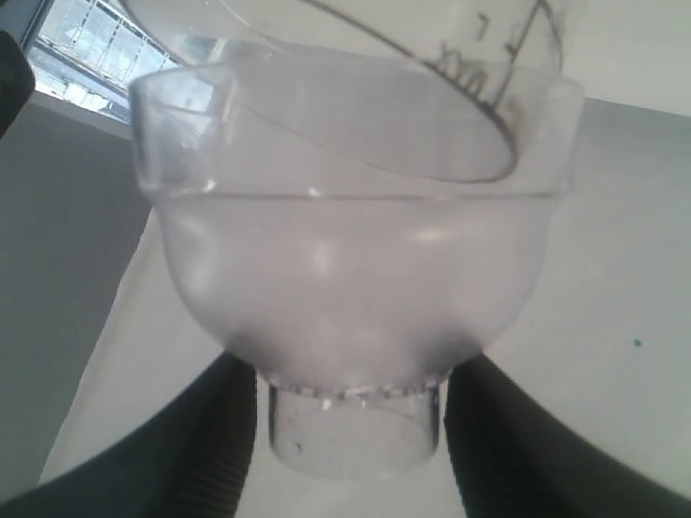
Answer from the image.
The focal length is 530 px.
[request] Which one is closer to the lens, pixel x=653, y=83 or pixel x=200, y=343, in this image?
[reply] pixel x=653, y=83
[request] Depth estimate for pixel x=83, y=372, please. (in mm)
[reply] 634
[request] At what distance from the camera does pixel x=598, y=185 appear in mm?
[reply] 412
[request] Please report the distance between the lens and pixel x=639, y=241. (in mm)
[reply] 390
